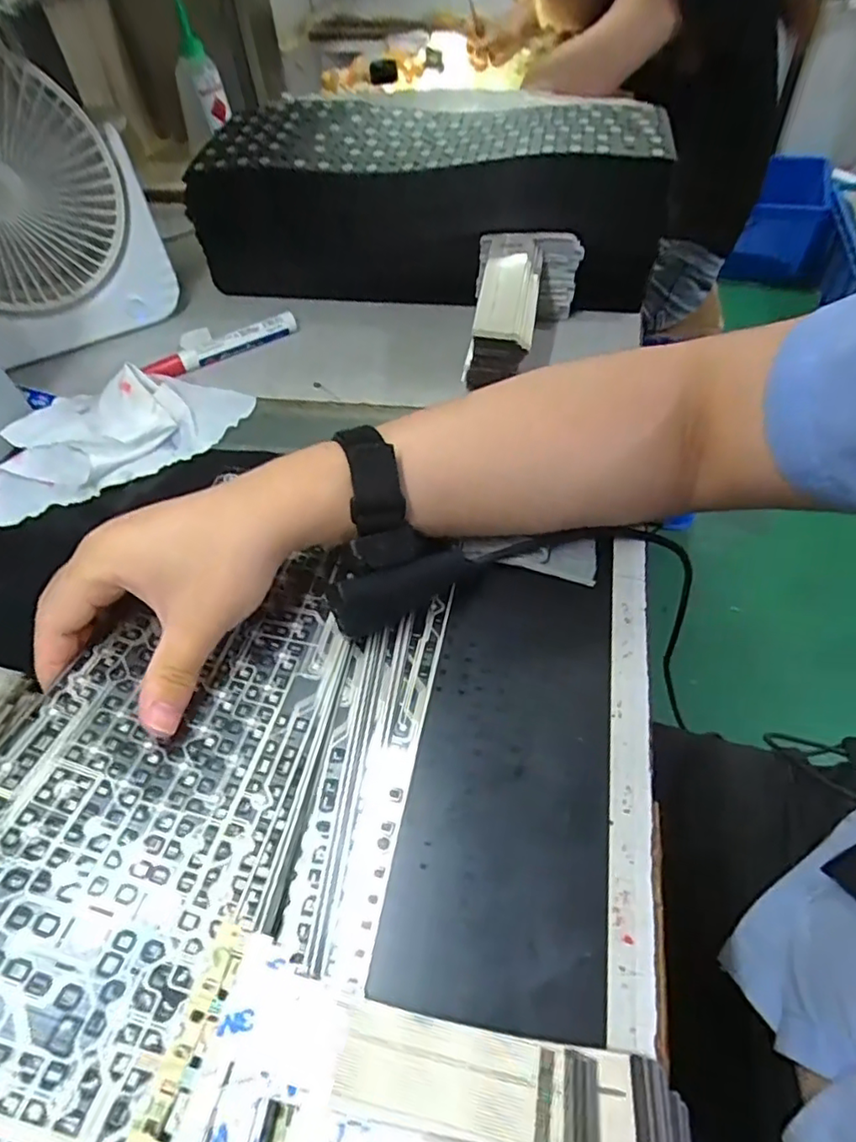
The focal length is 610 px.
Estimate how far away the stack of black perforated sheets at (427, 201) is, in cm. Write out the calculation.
Opposite edges: (185, 188), (666, 207)
Physical size across the line of sight ≈ 40.2 cm
Size in the image = √((666 - 185)² + (207 - 188)²) = 481 px
Distance from the camera = focal length · physical size / size in the image = 610 · 40.2 / 481 = 51.0 cm
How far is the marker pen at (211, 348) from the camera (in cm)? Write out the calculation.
Opposite edges: (147, 375), (295, 318)
Physical size across the line of sight ≈ 13.0 cm
Size in the image = √((295 - 147)² + (375 - 318)²) = 159 px
Distance from the camera = focal length · physical size / size in the image = 610 · 13.0 / 159 = 49.9 cm
